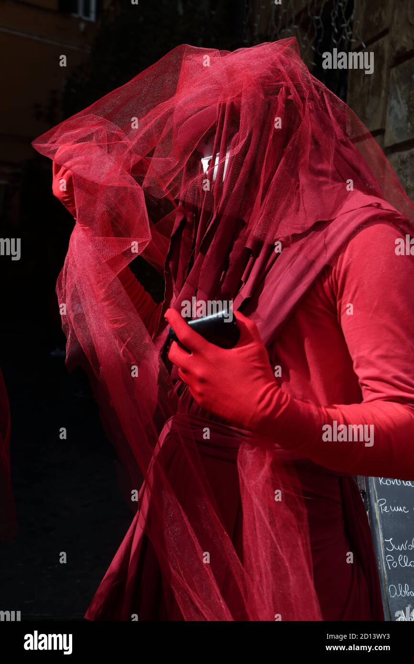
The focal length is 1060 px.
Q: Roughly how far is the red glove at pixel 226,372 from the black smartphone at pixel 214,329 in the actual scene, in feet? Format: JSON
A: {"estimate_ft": 0.2}
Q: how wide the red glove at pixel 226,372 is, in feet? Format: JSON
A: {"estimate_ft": 0.4}
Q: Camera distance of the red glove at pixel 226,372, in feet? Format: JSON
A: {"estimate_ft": 4.1}
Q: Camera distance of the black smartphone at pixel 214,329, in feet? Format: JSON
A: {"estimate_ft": 4.1}
